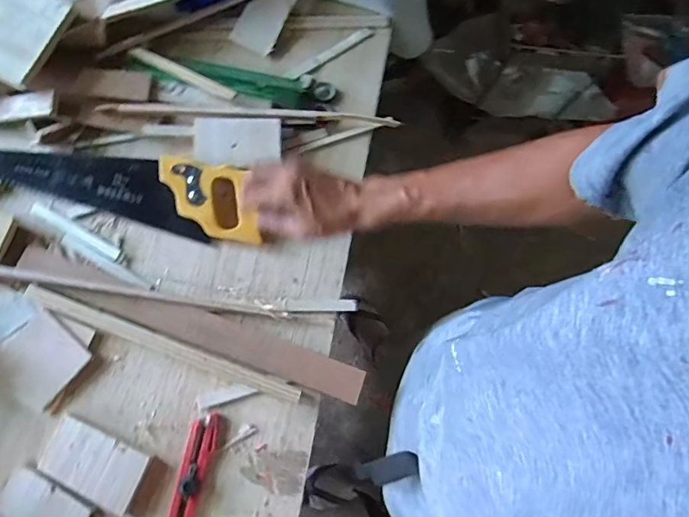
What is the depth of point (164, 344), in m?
0.577
